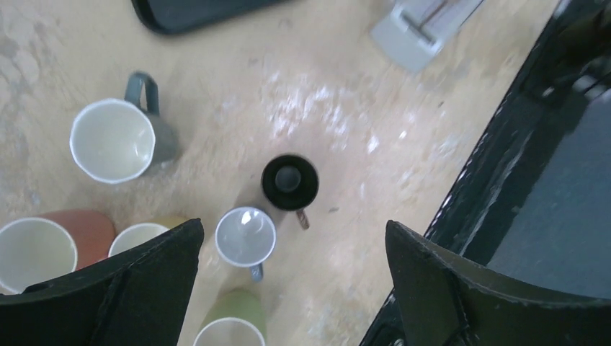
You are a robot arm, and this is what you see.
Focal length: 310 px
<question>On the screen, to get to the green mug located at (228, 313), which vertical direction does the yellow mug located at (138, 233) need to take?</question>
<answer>down</answer>
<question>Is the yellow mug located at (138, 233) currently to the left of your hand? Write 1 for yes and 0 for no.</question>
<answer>1</answer>
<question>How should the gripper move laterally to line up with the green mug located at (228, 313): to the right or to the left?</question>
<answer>left</answer>
